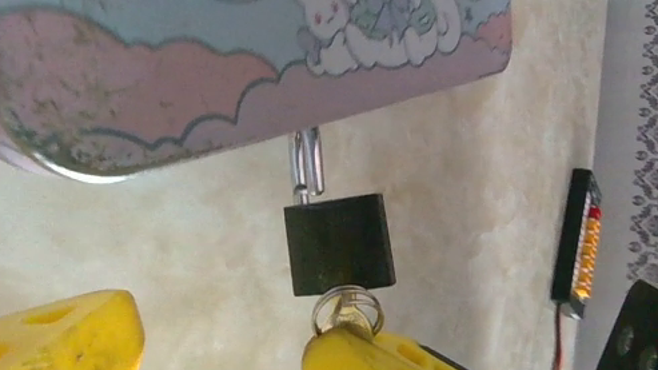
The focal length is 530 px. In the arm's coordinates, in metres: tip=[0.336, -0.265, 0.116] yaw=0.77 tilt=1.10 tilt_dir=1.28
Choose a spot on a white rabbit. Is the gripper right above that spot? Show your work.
White rabbit: pixel (324, 8)
Going straight down, the gripper lands at: (91, 249)
Error right in the image ≈ 0.010 m
Error up in the image ≈ 0.060 m
Image right, in the arm's axes = (cos(yaw), sin(yaw)) = (cos(0.77), sin(0.77)) = (0.718, 0.696)
Image up, in the arm's axes = (-sin(yaw), cos(yaw)) = (-0.696, 0.718)
Move = error right × image right + error up × image up = 0.010 × (0.718, 0.696) + 0.060 × (-0.696, 0.718) = (-0.035, 0.050) m
Target = tip + move = (0.336, -0.265) + (-0.035, 0.050) = (0.301, -0.215) m
Length of the move = √((-0.035)² + 0.050²) = 0.061 m
Lined up (within 0.02 m)? 0.061 ≥ 0.02, so no
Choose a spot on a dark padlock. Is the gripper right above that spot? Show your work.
Dark padlock: pixel (341, 246)
Going straight down, the gripper lands at: (91, 249)
Error right in the image ≈ 0.047 m
Error up in the image ≈ -0.002 m
Image right, in the arm's axes = (cos(yaw), sin(yaw)) = (cos(0.77), sin(0.77)) = (0.718, 0.696)
Image up, in the arm's axes = (-sin(yaw), cos(yaw)) = (-0.696, 0.718)
Move = error right × image right + error up × image up = 0.047 × (0.718, 0.696) + (-0.002) × (-0.696, 0.718) = (0.035, 0.031) m
Target = tip + move = (0.336, -0.265) + (0.035, 0.031) = (0.371, -0.234) m
Length of the move = √(0.035² + 0.031²) = 0.047 m
Lined up (within 0.02 m)? 0.047 ≥ 0.02, so no
